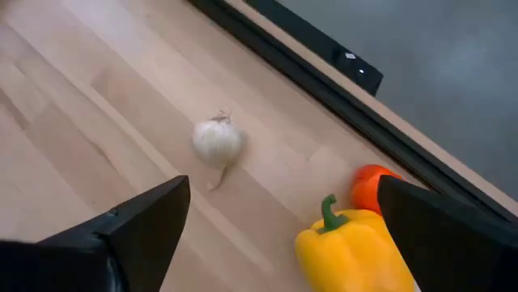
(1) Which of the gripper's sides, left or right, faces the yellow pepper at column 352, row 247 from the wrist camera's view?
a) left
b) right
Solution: b)
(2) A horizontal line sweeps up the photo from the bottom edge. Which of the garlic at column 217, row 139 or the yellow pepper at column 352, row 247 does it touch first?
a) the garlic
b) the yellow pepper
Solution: b)
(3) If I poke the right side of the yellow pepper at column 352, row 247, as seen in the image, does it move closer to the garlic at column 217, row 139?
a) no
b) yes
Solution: b)
